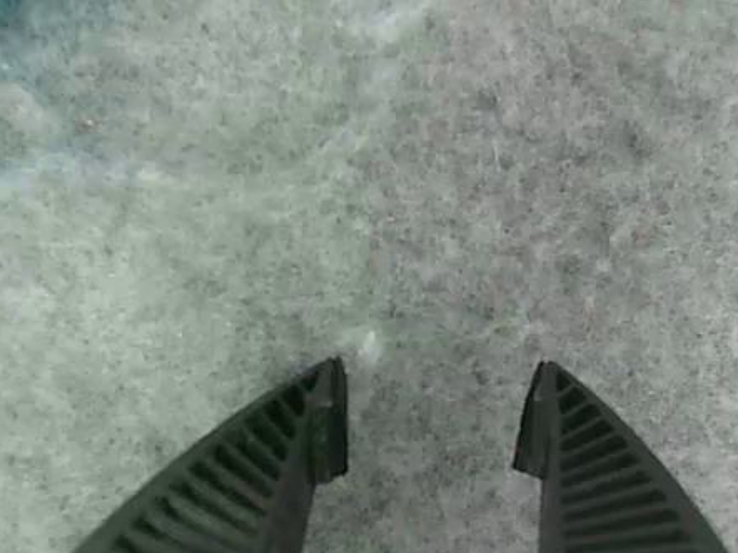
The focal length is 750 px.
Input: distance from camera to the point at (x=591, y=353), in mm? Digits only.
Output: 138
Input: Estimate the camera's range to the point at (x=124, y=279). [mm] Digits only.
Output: 131
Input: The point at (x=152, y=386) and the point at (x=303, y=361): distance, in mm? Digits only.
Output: 25
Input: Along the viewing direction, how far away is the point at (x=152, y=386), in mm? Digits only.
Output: 130
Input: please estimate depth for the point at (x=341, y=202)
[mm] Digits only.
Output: 135
